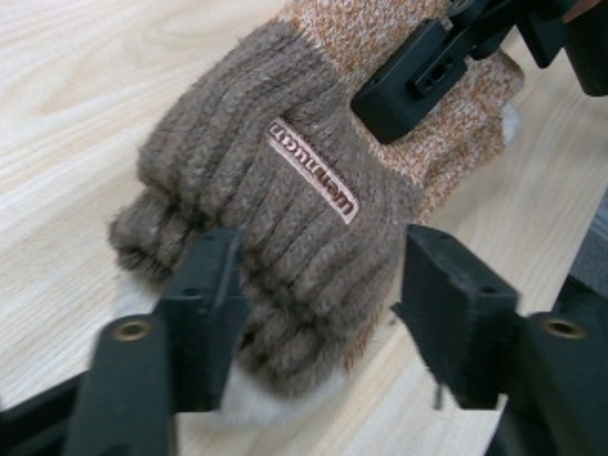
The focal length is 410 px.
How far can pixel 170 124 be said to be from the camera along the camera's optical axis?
0.14 meters

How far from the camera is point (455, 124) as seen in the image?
6.55 inches

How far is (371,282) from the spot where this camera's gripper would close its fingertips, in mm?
39

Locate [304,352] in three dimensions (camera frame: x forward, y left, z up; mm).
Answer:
(142, 0, -43)

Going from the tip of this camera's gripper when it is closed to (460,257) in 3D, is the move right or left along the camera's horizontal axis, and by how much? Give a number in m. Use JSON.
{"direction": "right", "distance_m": 0.027}

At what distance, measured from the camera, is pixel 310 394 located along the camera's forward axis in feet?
0.51

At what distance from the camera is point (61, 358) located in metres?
0.14

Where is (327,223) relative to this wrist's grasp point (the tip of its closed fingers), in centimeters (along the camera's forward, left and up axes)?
(2.4, -0.2, 0.9)

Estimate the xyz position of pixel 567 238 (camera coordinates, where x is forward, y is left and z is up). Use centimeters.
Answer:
(23.5, -14.8, -0.6)

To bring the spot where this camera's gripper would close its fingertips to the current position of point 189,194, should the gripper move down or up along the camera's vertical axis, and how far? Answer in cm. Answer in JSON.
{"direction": "up", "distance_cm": 1.8}

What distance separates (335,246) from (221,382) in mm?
69

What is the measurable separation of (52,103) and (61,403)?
0.18 m

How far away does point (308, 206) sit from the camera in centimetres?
13.6

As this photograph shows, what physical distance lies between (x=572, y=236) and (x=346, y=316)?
16.9 centimetres

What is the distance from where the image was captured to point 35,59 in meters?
0.21

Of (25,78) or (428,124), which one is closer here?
(428,124)

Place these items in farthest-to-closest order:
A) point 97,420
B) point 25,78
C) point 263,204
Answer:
1. point 25,78
2. point 263,204
3. point 97,420

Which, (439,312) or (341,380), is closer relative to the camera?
(439,312)

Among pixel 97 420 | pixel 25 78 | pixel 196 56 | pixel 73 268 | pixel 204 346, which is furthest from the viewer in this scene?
pixel 196 56

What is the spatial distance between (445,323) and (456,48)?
109mm

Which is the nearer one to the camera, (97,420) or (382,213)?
(97,420)

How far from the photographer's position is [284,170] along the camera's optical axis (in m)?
0.13

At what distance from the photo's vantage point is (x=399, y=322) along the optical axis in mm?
183

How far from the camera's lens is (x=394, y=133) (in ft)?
0.51

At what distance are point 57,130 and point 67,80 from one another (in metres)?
0.03

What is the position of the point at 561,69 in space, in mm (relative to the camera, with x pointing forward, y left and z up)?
(333, -205, 127)
